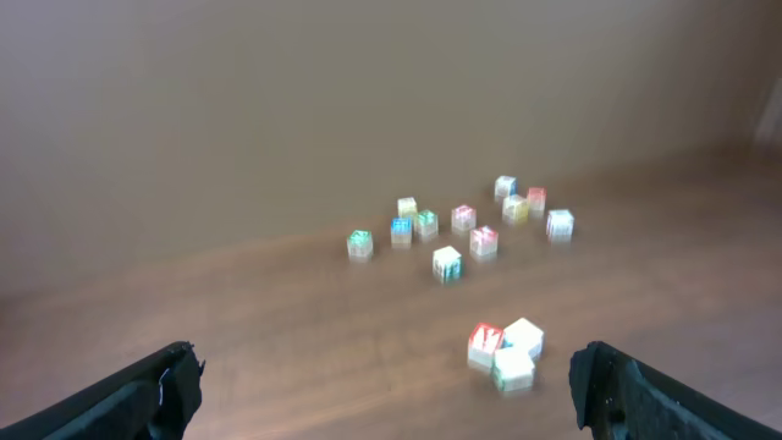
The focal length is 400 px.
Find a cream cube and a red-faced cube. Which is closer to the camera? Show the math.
Cream cube: pixel (522, 334), depth ~ 42.2 cm
Red-faced cube: pixel (484, 236), depth ~ 59.1 cm
Compare the depths: 42.2 < 59.1
Closer to the camera: cream cube
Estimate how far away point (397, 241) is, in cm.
64.3
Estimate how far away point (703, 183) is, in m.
0.734
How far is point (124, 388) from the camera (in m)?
0.069
